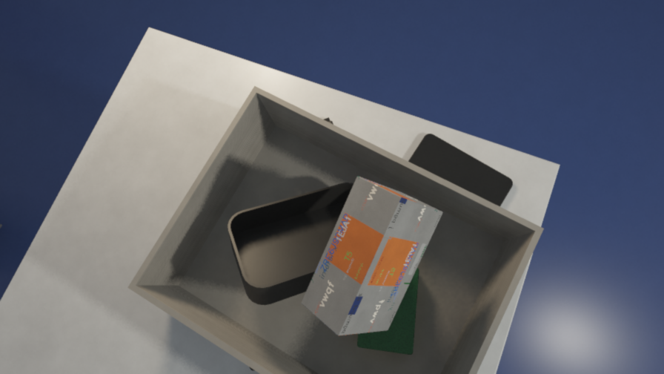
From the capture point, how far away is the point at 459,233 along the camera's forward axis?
1.971ft

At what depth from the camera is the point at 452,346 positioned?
1.858ft

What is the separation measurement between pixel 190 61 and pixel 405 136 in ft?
1.27

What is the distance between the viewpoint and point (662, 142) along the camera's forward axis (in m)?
1.52

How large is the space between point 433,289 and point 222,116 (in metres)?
0.42

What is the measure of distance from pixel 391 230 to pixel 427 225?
0.07 meters

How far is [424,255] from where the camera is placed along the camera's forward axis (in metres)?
0.60

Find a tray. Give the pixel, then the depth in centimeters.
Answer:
(284, 242), 56.7 centimeters

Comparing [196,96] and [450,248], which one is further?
[196,96]

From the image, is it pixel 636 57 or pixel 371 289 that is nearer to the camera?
pixel 371 289

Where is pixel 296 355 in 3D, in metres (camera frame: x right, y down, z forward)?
(-0.050, 0.235, 0.582)

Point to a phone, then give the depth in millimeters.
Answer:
(461, 169), 617 millimeters

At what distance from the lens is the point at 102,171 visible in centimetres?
67.8

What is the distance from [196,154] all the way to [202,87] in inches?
4.61

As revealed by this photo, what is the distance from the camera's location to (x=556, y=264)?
145.8cm

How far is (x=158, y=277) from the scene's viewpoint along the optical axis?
553mm

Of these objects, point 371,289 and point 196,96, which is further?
point 196,96

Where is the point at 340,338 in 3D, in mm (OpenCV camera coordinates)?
(12, 211, 582)

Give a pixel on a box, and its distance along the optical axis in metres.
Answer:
(370, 259), 0.416 metres

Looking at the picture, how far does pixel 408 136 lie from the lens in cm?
64.5
